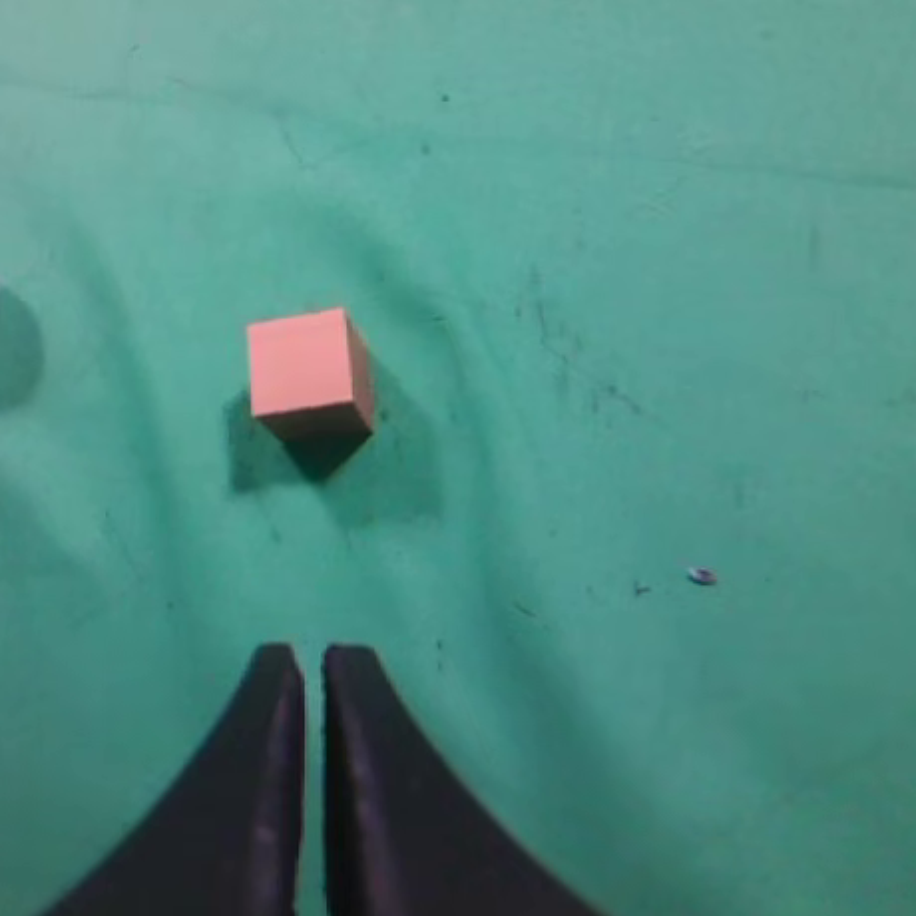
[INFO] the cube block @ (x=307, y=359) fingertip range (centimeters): 18
